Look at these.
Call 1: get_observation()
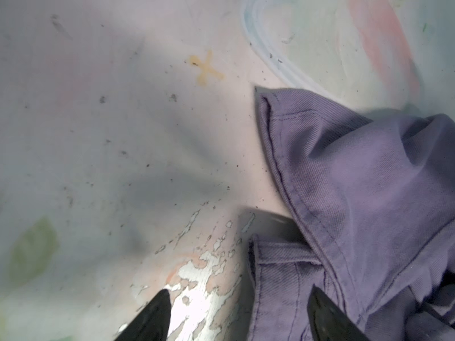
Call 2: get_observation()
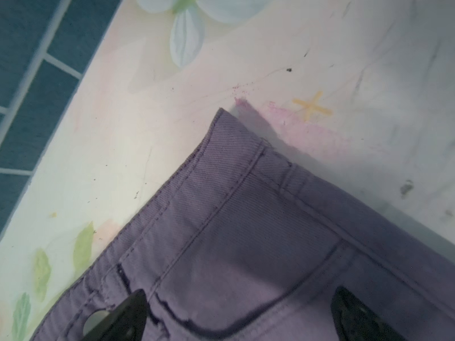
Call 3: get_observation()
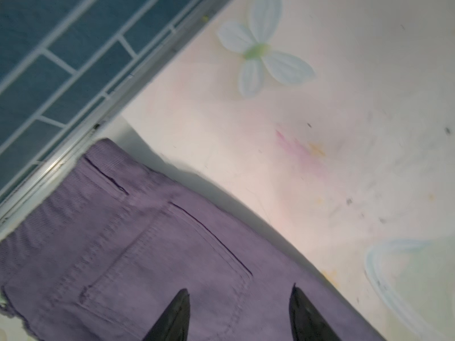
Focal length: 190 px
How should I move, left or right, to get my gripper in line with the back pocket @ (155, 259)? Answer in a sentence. Relative to the end effector, the back pocket @ (155, 259) falls on the left.
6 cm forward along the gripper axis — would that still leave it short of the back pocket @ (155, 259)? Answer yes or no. Yes
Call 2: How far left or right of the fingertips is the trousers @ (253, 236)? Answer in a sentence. The side-to-side move that centers the gripper on the trousers @ (253, 236) is 0.9 cm to the right.
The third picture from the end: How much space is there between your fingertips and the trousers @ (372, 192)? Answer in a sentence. The trousers @ (372, 192) are located 14.7 cm from the end effector's fingertips.
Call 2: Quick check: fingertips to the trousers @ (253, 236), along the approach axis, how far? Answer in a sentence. The axial distance from the jaws to the trousers @ (253, 236) is 2.7 cm.
